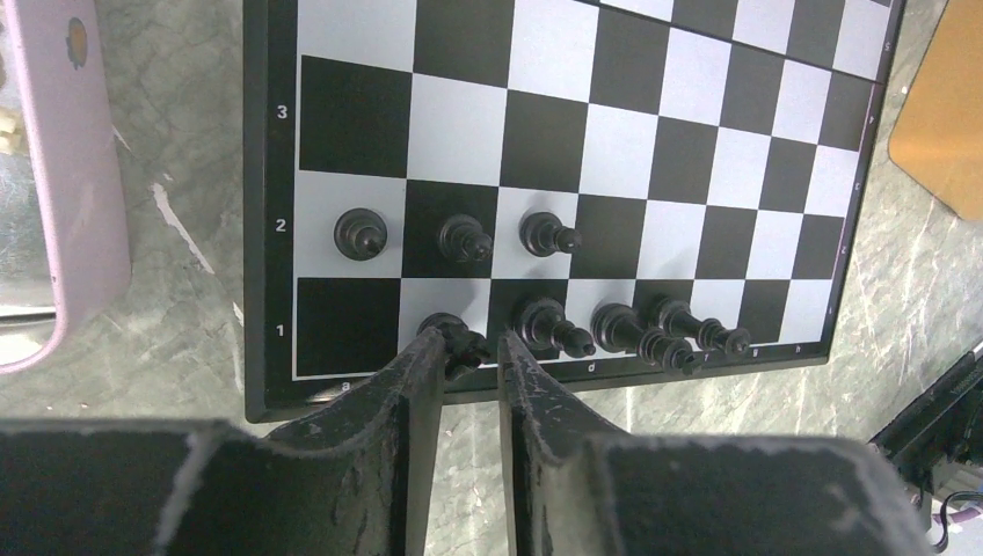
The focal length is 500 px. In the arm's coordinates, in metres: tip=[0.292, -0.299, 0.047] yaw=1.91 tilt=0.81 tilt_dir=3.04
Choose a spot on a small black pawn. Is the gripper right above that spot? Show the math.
Small black pawn: at (547, 238)
Where the gripper would land: (448, 324)
Error right in the picture ~ 0.035 m
Error up in the picture ~ 0.028 m
Picture right, in the arm's axes = (cos(yaw), sin(yaw)) = (cos(1.91), sin(1.91)) = (-0.333, 0.943)
Picture up, in the arm's axes = (-sin(yaw), cos(yaw)) = (-0.943, -0.333)
Move = error right * picture right + error up * picture up = 0.035 * (-0.333, 0.943) + 0.028 * (-0.943, -0.333) = (-0.038, 0.024) m
Goal = tip + move = (0.292, -0.299) + (-0.038, 0.024) = (0.254, -0.275) m
Length of the move = sqrt((-0.038)**2 + 0.024**2) = 0.045 m
Lined up (within 0.02 m)? 0.045 >= 0.02, so no
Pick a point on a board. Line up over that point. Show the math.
Board: at (660, 118)
Where the gripper would land: (448, 324)
Error right in the picture ~ 0.084 m
Error up in the picture ~ 0.071 m
Picture right, in the arm's axes = (cos(yaw), sin(yaw)) = (cos(1.91), sin(1.91)) = (-0.333, 0.943)
Picture up, in the arm's axes = (-sin(yaw), cos(yaw)) = (-0.943, -0.333)
Move = error right * picture right + error up * picture up = 0.084 * (-0.333, 0.943) + 0.071 * (-0.943, -0.333) = (-0.095, 0.056) m
Goal = tip + move = (0.292, -0.299) + (-0.095, 0.056) = (0.197, -0.243) m
Length of the move = sqrt((-0.095)**2 + 0.056**2) = 0.110 m
Lined up before moving (within 0.02 m)? 0.110 >= 0.02, so no
